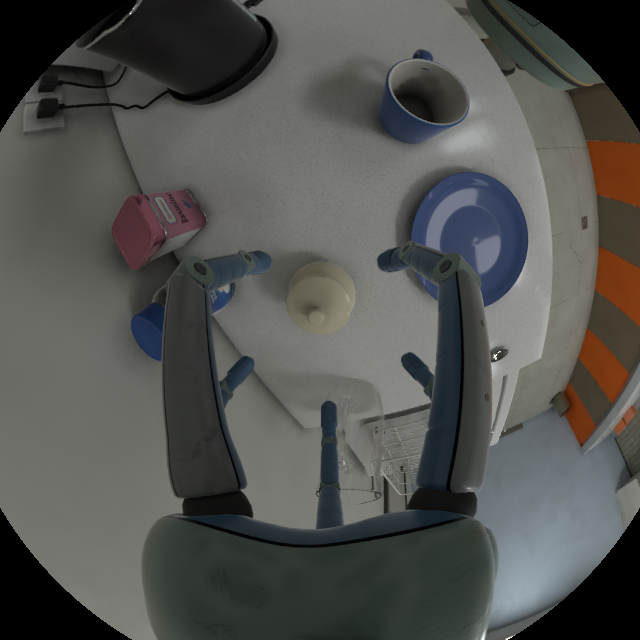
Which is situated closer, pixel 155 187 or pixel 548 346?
pixel 155 187

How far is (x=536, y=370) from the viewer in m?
1.42

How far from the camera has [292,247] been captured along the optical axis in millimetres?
297

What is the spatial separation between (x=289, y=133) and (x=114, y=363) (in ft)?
1.17

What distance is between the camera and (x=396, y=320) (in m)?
0.34

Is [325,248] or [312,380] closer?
[325,248]

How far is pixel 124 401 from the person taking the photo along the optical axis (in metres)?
0.18

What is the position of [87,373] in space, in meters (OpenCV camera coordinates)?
(-0.259, 0.060, 0.147)

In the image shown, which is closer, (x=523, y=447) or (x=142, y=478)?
(x=142, y=478)

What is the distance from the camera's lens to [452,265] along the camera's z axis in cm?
6.4

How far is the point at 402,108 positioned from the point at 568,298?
2.19m

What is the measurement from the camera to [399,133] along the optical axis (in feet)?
0.57

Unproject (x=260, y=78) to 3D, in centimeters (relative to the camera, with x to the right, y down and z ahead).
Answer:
(-8.0, -32.5, 16.5)

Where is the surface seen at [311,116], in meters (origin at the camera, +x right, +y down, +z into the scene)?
(-0.011, -0.255, 0.198)

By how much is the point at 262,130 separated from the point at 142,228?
0.635 feet

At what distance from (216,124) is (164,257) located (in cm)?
22.7

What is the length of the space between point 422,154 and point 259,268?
25.4 cm

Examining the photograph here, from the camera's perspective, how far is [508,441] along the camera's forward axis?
1.82 m

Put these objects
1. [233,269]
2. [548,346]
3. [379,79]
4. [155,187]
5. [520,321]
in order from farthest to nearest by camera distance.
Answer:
[548,346], [520,321], [155,187], [379,79], [233,269]

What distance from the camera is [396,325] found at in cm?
34.0

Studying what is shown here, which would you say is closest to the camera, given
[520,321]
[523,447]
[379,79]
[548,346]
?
[379,79]

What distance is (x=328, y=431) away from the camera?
17.4 cm

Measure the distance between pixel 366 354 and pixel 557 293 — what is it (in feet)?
6.27
